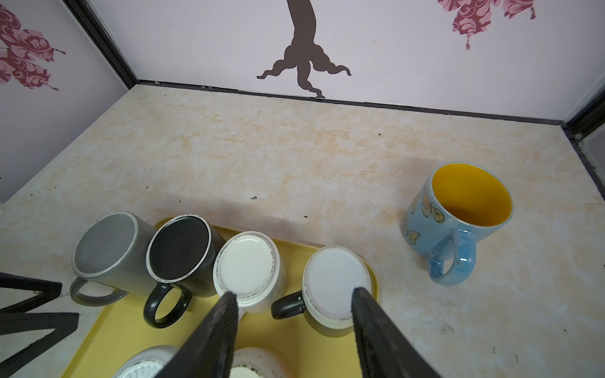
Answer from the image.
Input: To put the blue butterfly mug at (426,213) dead centre, is aiming the camera a bit more to the left the correct fix?
Output: No.
Input: Which side edge of the image does the black mug at (178,249) fail to be nearer to than the blue butterfly mug at (426,213), left or right?
Output: Right.
Input: Where would you grab the yellow tray at (107,337), its left or right side, to pull it out toward the nearest side edge of the image?
Output: Left.
